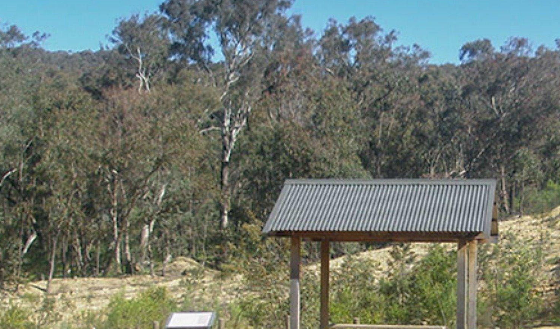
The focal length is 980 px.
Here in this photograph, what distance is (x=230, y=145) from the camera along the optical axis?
169ft

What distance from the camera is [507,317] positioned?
2506 cm

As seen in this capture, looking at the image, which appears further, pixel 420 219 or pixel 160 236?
pixel 160 236

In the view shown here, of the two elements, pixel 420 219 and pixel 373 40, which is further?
pixel 373 40

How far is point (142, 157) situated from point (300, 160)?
712cm

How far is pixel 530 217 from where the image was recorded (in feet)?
135

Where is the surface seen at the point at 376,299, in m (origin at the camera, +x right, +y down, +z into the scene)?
(2.46, 3.43, 24.80)

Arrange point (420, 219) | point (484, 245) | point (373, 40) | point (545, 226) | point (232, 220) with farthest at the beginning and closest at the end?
point (373, 40) → point (232, 220) → point (545, 226) → point (484, 245) → point (420, 219)

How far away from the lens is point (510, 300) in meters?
24.6

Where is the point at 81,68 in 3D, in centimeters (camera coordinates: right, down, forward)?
(-1543, -745, 7560)

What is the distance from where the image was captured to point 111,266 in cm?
4589

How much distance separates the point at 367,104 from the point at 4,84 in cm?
1873

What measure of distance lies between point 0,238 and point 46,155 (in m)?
4.94

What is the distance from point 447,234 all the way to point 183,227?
3370cm

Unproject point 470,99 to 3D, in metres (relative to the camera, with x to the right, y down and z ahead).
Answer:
(9.72, -3.28, 50.61)

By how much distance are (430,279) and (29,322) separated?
10358 mm

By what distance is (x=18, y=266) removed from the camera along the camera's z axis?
42653mm

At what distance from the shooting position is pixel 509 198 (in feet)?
170

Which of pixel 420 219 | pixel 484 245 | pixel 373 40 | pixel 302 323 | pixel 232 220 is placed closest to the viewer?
pixel 420 219

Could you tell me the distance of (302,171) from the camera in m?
44.3

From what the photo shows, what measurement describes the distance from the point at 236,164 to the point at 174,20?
991 cm

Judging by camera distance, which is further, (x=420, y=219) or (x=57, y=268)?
(x=57, y=268)

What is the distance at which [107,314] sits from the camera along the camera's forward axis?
87.0ft
